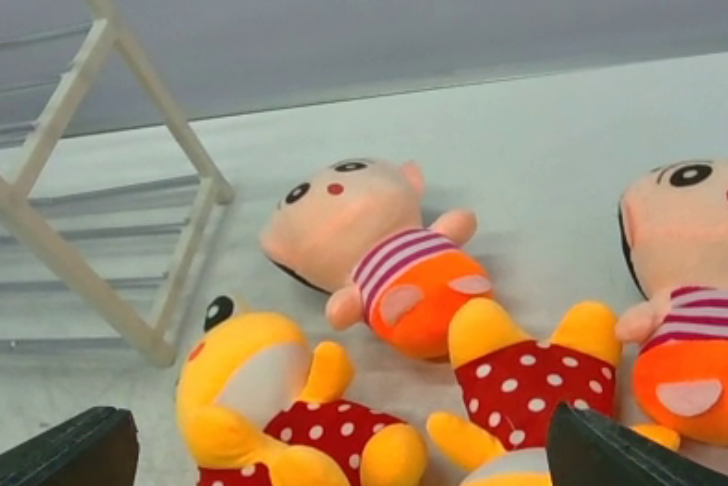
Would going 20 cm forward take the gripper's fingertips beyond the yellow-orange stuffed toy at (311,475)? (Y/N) Y
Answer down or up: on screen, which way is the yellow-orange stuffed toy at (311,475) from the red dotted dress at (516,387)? down
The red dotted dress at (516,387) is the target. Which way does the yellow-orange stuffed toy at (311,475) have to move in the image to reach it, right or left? right
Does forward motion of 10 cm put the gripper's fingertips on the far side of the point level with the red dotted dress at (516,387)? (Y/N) N
